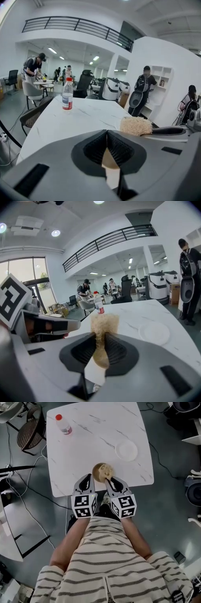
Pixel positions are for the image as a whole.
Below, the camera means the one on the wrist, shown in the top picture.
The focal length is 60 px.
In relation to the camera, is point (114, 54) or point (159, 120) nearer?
point (159, 120)

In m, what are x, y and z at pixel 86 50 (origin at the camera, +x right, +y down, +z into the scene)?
(-0.908, -2.997, 3.112)

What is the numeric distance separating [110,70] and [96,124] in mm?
3068

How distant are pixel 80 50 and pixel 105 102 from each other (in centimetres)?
426.5

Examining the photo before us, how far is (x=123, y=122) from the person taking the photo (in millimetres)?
126

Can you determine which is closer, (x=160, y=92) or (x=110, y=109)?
(x=110, y=109)

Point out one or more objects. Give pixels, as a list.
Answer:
- bowl [110, 162]

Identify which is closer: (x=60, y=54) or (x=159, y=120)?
(x=159, y=120)

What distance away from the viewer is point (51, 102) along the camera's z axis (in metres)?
0.438

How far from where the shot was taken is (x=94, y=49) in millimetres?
2741

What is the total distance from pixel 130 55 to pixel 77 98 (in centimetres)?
375.1

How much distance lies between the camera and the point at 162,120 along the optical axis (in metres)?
1.297

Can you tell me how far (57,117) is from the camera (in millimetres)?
319

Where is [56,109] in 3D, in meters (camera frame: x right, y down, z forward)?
(-0.306, 0.063, 0.379)

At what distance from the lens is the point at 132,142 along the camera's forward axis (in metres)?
0.054

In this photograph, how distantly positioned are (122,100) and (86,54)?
4.059 metres

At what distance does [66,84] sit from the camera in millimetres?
315

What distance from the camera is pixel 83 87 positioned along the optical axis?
162.6 centimetres
